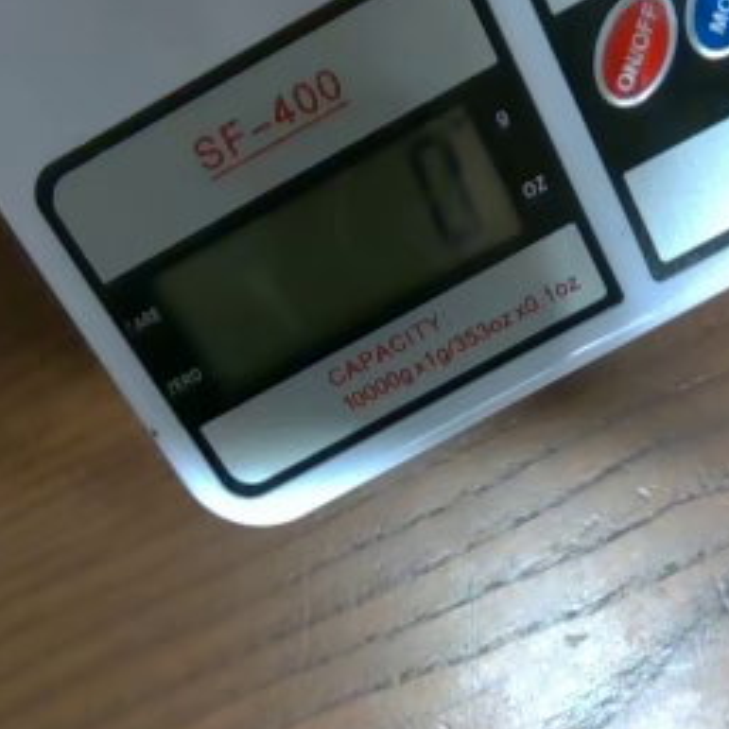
Quick question, how long is the display at [307, 273]? About 5 cm, I think.
What's the grasp width for the display at [307, 273]? roughly 2 cm
What's the camera depth reading for the scale? 13 cm from the camera.
What's the depth of the display at [307, 273] in this frame? I'd estimate 14 cm.
